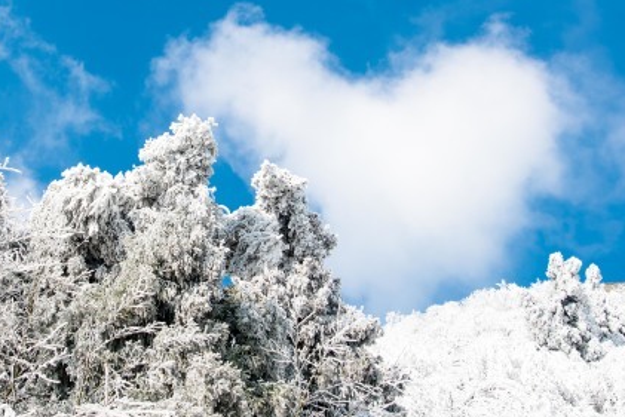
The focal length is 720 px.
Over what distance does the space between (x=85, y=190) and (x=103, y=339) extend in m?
3.26

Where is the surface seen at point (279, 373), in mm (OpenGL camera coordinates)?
(-648, -2701, -12504)

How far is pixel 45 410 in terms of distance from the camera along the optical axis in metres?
9.91

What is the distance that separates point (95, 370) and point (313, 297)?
582 cm

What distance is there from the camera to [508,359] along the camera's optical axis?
1164 inches

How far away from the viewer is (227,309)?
38.7 ft

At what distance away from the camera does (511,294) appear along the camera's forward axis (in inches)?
1776

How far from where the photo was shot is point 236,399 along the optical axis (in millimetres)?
10503

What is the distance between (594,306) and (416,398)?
66.1ft

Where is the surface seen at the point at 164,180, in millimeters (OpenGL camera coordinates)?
(-3107, 566, -14661)

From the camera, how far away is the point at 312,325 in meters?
14.8

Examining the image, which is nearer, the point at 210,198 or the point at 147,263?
the point at 147,263

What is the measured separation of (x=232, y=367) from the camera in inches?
422

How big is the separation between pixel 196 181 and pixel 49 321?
4.93 metres

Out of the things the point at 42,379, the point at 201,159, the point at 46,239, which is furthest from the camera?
the point at 201,159

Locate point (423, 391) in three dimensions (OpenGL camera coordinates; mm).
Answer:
(2604, -4572, -20021)

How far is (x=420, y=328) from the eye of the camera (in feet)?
141

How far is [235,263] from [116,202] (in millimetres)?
3643

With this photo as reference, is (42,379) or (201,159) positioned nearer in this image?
(42,379)

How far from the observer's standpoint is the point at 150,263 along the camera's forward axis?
1101 centimetres

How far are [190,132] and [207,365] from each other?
6.44 m

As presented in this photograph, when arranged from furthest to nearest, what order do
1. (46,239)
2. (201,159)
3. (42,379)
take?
(201,159)
(46,239)
(42,379)
